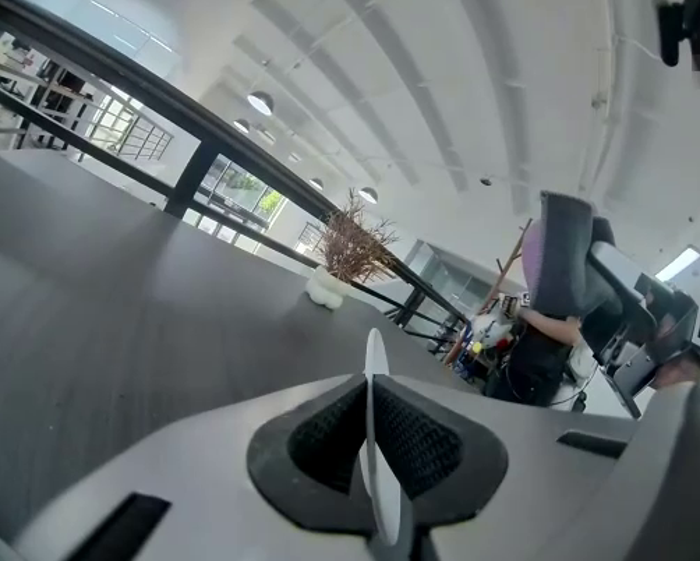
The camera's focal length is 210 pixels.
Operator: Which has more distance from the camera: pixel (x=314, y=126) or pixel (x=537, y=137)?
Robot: Pixel (x=314, y=126).
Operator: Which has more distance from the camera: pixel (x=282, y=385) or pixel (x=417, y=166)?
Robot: Pixel (x=417, y=166).
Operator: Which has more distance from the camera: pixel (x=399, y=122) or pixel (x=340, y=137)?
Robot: Pixel (x=340, y=137).
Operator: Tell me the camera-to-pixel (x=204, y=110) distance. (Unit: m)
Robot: 0.40 m.
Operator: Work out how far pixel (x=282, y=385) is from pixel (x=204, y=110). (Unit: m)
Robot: 0.66 m.
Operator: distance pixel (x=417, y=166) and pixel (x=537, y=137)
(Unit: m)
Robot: 3.20 m.
